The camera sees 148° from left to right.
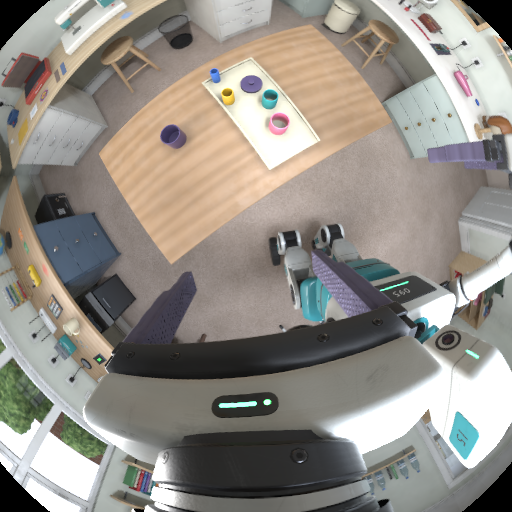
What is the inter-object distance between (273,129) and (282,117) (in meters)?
0.053

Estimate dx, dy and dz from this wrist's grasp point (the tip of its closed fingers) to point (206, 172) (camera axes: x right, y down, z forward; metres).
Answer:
(-0.154, -0.282, 0.370)

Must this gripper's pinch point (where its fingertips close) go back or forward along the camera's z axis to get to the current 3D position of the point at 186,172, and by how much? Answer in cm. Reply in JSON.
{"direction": "forward", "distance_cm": 36.7}

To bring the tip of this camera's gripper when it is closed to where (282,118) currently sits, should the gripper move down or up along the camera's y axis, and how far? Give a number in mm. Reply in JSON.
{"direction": "up", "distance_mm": 436}

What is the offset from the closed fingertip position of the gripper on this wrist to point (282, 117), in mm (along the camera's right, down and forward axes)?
(84, -434, 285)

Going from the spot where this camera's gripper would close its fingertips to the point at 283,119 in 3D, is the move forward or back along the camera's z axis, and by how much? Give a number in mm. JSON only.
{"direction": "forward", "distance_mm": 296}

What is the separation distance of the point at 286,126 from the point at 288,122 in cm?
1.8

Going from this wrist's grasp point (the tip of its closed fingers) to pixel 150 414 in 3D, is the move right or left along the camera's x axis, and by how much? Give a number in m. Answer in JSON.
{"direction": "left", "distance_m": 0.028}

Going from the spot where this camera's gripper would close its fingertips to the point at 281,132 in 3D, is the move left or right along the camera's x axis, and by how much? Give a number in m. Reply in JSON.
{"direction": "right", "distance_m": 0.080}

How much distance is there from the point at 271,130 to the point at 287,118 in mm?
64

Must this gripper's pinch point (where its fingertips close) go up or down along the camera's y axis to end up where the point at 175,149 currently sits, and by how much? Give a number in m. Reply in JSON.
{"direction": "up", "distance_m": 0.366}

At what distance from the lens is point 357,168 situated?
53.50 inches

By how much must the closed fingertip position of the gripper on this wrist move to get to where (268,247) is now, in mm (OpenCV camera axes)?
(101, -82, 1327)

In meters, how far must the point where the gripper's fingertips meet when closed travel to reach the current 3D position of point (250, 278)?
1.409

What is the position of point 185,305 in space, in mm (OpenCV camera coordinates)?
(-65, 46, 171)

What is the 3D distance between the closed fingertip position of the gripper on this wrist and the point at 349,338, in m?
0.150

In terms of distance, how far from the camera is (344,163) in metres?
1.348

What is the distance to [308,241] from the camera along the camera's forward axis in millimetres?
1529

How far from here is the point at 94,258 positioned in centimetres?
115.8

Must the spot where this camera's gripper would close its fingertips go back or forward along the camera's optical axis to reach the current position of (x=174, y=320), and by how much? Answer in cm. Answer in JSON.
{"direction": "back", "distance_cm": 6.5}
